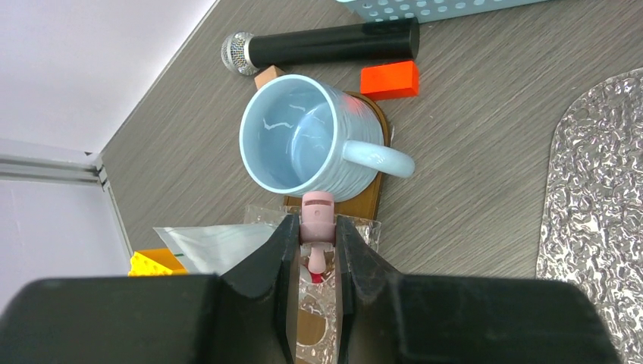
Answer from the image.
Looking at the orange block at x=389, y=80, how wide is it? I need it in centimetres. -> 3.2
Depth to the pink toothbrush at x=318, y=216, please. I need it in centimetres. -> 13.2
What's the distance to the black microphone at x=326, y=44 from the camera position? I need it in centimetres. -> 32.9
What's the as-the-crow-flies distance from the pink toothbrush at x=318, y=216 to the pale blue mug at x=303, y=140? I need it in centimetres. -> 20.8
How long would a straight line from the orange block at x=389, y=80 to the black microphone at x=326, y=44 be? I need it in centimetres. -> 7.7
Depth reading at the pale blue mug at x=303, y=140? I need it in centimetres. -> 33.1
I'd like the distance from the camera to the orange block at x=389, y=80. I need it in centimetres. -> 30.3
